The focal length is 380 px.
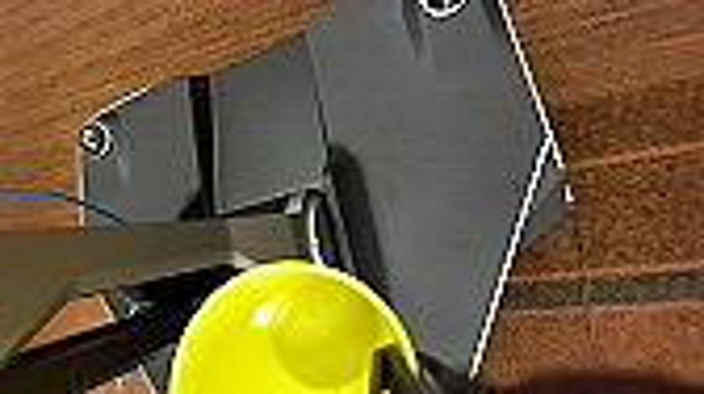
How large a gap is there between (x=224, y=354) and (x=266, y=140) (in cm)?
41.8

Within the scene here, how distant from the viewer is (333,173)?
0.403m

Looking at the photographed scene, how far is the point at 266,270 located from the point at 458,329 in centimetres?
27.4

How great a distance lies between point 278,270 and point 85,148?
0.589 metres

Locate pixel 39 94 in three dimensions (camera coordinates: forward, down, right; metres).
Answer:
(0.930, -0.253, -0.766)

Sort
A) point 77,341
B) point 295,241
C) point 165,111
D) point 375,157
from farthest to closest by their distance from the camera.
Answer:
point 165,111
point 375,157
point 295,241
point 77,341

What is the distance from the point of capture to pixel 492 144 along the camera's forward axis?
397 millimetres

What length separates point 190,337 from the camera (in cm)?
14.3

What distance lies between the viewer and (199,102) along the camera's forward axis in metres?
0.567

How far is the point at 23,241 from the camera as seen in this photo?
167 mm

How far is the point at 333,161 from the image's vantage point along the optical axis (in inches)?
17.63

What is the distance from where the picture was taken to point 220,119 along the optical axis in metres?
0.578

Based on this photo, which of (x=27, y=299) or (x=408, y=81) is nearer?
(x=27, y=299)

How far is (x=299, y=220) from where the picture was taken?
352mm

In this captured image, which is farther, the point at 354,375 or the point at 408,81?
the point at 408,81

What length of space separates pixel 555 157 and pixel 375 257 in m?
0.210

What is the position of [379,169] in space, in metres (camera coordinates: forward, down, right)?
(0.428, -0.031, 0.032)

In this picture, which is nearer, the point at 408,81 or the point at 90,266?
the point at 90,266

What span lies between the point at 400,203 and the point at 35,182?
1054 mm

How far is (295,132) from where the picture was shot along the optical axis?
520 millimetres

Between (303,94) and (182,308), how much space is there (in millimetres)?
343

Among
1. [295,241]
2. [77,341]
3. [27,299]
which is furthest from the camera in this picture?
[295,241]

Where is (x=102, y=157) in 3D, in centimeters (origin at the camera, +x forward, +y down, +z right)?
(59.3, -6.3, -39.0)
